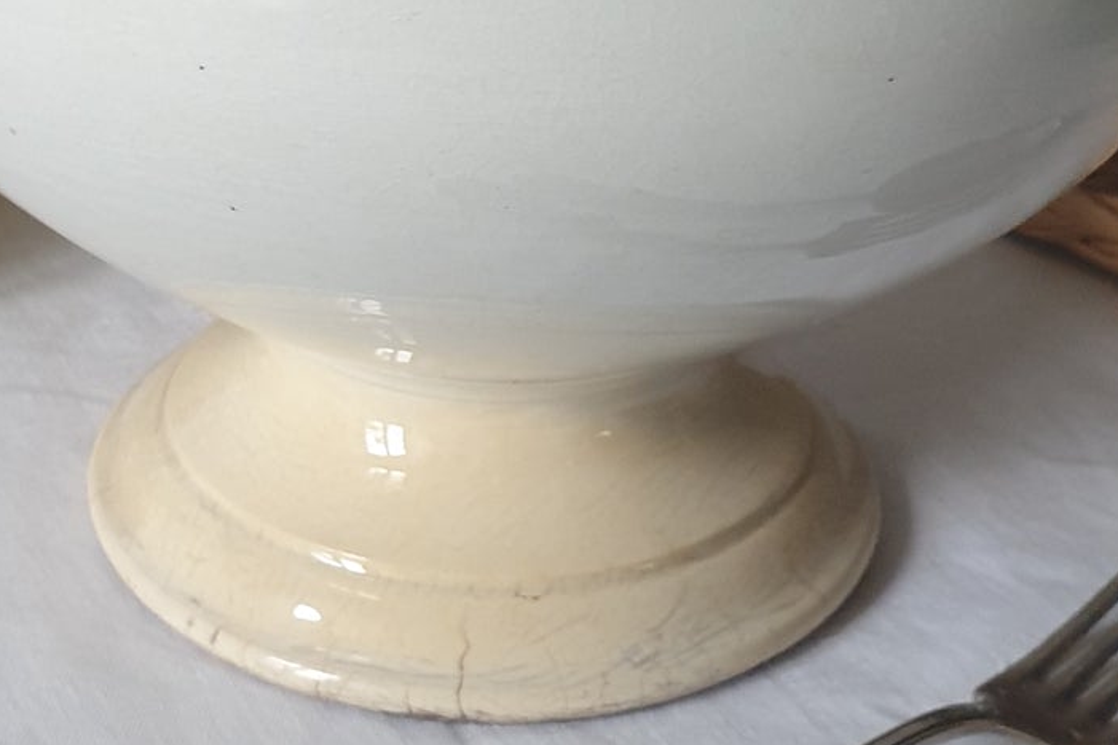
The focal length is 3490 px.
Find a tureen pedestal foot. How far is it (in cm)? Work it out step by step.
Position in the image: (477, 527)
Endpoints: (98, 506), (871, 547)
Size in the image = √((871 − 98)² + (547 − 506)²) = 774 px
Actual size ≈ 12.5 cm
Depth = focal length × actual size / size in the image = 3490 × 12.5 / 774 = 56.4 cm
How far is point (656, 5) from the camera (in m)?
0.463
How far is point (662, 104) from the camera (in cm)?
46.7
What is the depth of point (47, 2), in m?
0.482
